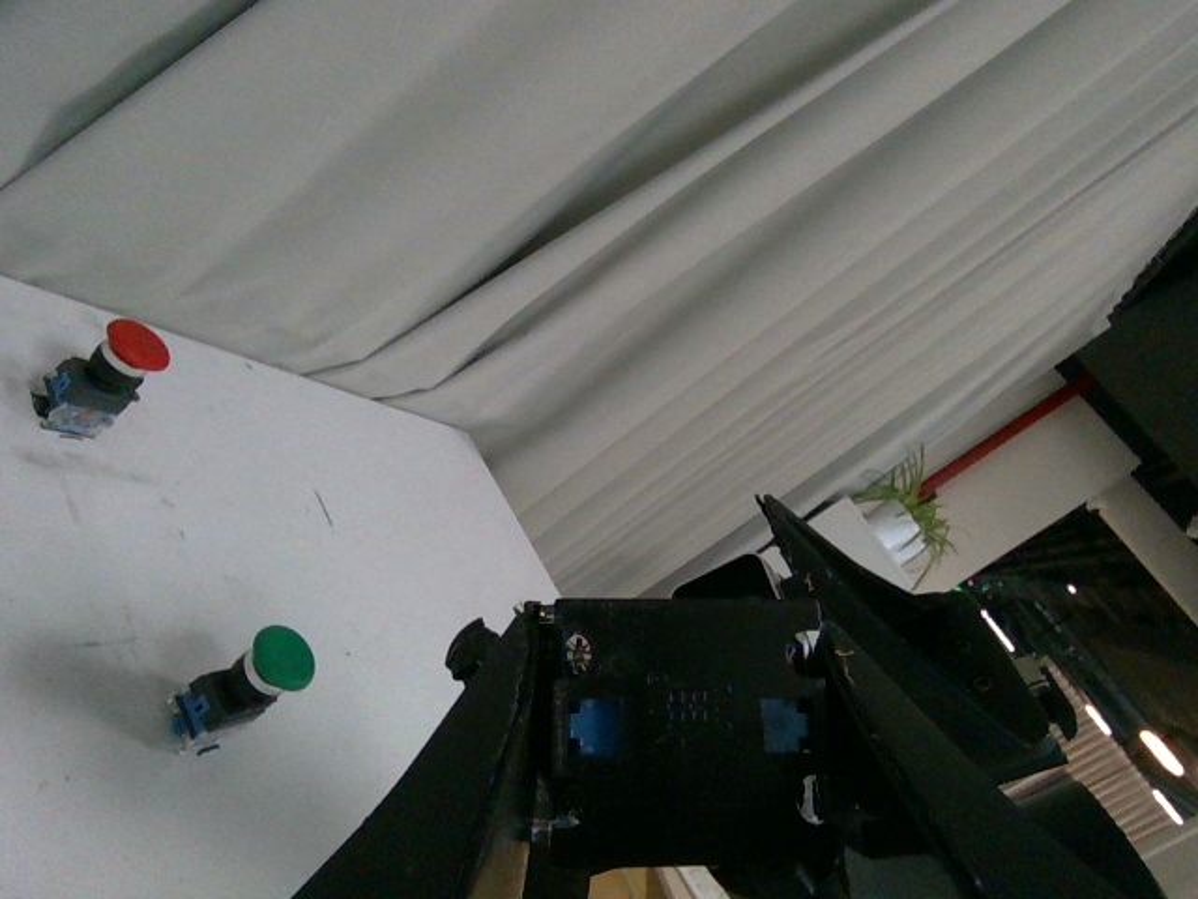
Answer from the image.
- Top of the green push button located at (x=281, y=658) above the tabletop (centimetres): 7.5
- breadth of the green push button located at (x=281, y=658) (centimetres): 3.3
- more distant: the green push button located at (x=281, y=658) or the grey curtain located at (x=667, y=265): grey curtain
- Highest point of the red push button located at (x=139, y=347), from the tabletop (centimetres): 7.6
